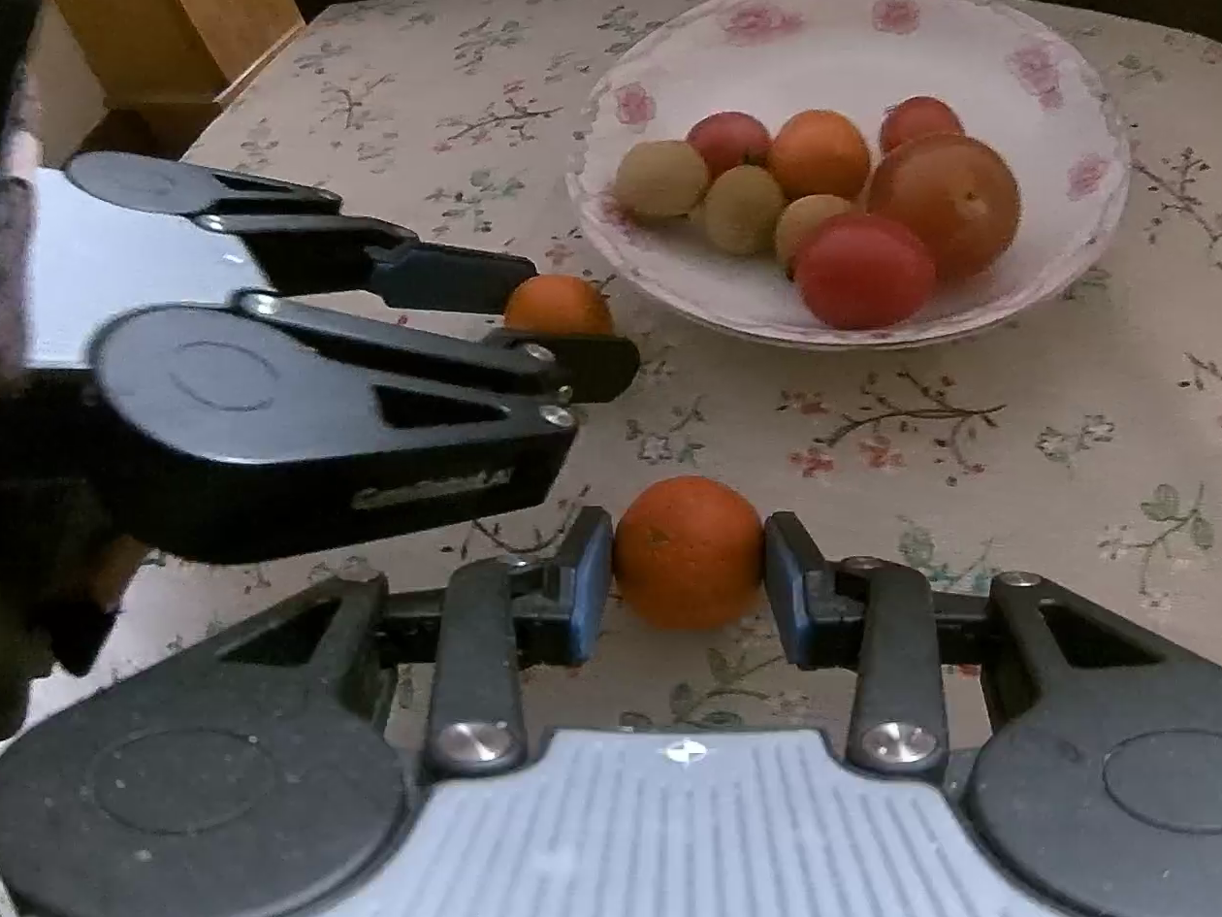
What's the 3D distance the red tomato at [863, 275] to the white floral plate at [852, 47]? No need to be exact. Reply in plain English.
distance from the red tomato at [863, 275] to the white floral plate at [852, 47] is roughly 15 cm
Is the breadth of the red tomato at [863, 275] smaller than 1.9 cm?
Nope.
